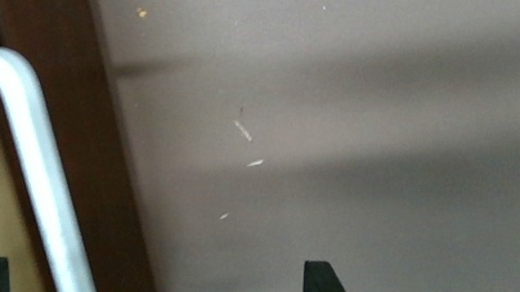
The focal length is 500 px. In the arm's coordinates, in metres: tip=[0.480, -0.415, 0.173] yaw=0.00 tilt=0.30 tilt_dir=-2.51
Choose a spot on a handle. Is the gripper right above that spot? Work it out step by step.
Handle: at (43, 193)
Spot straight below the gripper: (239, 105)
Error right in the image ≈ -0.052 m
Error up in the image ≈ 0.012 m, ignoring height (the point only appears below the landing spot because of the viewpoint)
Image right, in the arm's axes = (cos(yaw), sin(yaw)) = (cos(0.00), sin(0.00)) = (1.000, 0.000)
Image up, in the arm's axes = (-sin(yaw), cos(yaw)) = (0.000, 1.000)
Move = error right × image right + error up × image up = -0.052 × (1.000, 0.000) + 0.012 × (0.000, 1.000) = (-0.052, 0.012) m
Goal = tip + move = (0.480, -0.415) + (-0.052, 0.012) = (0.428, -0.403) m
Distance to move = √((-0.052)² + 0.012²) = 0.053 m
Lined up (within 0.02 m)? 0.053 ≥ 0.02, so no
